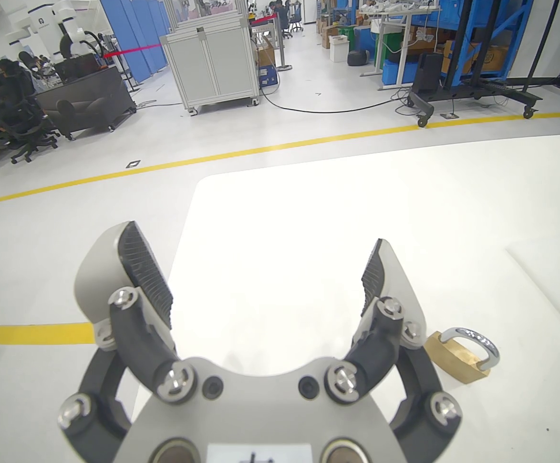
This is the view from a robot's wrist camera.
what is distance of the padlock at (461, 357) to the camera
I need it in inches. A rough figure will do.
Approximately 7 inches.
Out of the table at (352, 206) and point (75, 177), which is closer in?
The table at (352, 206) is in front.
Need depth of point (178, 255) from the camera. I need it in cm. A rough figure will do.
Its depth is about 33 centimeters.
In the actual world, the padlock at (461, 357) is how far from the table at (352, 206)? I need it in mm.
My estimate is 228 millimeters.
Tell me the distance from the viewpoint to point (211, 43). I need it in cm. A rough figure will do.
Its depth is about 241 centimeters.
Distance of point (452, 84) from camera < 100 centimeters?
Nope
